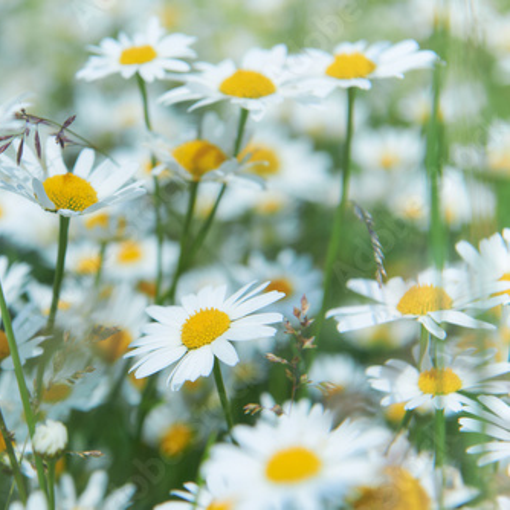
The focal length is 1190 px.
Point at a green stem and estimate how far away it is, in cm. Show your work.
Position in the image: (339, 213)
Endpoints: (318, 335), (355, 87)
Size in pixels = √((355 − 318)² + (335 − 87)²) = 251 px
True size ≈ 8.1 cm
Distance = focal length × true size / size in pixels = 1190 × 8.1 / 251 = 38.4 cm
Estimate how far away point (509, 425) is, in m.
0.311
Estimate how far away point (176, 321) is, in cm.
33.8
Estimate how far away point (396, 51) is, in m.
0.403
